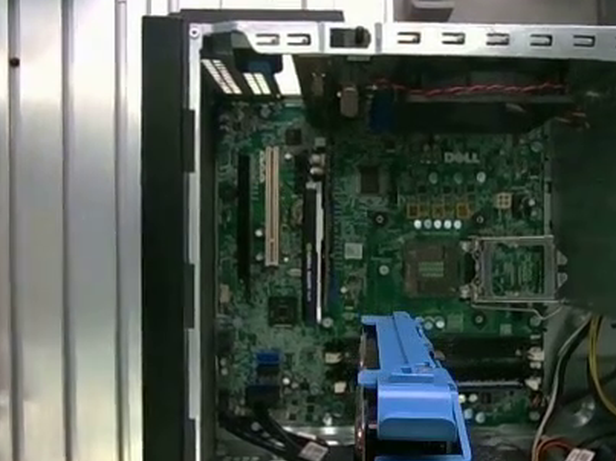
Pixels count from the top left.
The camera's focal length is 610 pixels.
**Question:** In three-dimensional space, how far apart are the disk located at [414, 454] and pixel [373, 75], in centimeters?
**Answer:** Pixel [373, 75] lies at a distance from the disk located at [414, 454] of about 24 cm.

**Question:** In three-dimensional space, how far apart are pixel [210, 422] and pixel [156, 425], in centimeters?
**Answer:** Pixel [156, 425] lies at a distance from pixel [210, 422] of about 10 cm.

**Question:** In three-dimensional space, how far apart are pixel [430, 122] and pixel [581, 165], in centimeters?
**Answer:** Pixel [581, 165] lies at a distance from pixel [430, 122] of about 12 cm.

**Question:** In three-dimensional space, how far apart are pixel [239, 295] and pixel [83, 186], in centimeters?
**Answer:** Pixel [83, 186] lies at a distance from pixel [239, 295] of about 15 cm.

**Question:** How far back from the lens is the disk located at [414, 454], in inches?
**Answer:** The disk located at [414, 454] has a depth from the camera of 5 in.

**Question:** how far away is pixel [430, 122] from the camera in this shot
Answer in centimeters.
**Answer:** The camera is separated from pixel [430, 122] by 36 cm.

